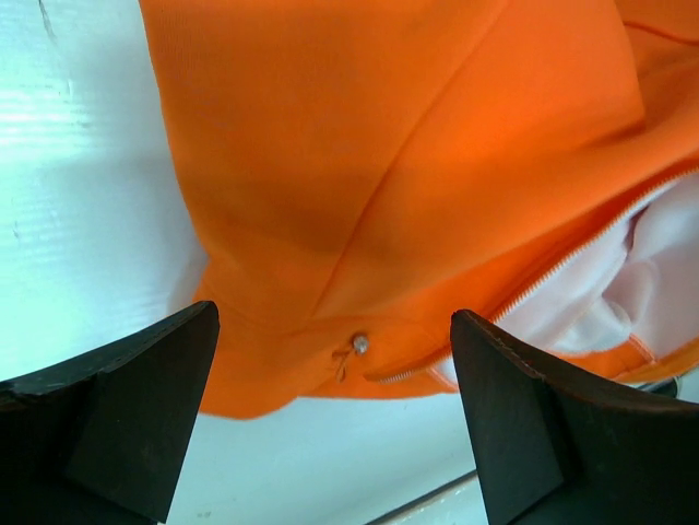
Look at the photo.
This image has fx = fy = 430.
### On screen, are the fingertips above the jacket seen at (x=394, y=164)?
No.

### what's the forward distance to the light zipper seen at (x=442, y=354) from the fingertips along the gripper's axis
4.0cm or so.

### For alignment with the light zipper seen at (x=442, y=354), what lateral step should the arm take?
Roughly 6.1cm to the right for the light zipper seen at (x=442, y=354).

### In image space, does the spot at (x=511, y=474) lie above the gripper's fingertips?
No.

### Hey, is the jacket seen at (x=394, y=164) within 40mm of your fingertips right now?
No

